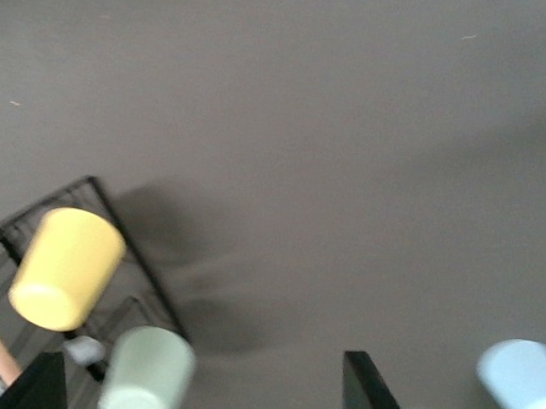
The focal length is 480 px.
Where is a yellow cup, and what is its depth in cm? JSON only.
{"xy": [77, 247], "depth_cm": 39.9}
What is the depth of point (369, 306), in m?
0.529
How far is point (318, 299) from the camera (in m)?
0.530
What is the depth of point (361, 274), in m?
0.516
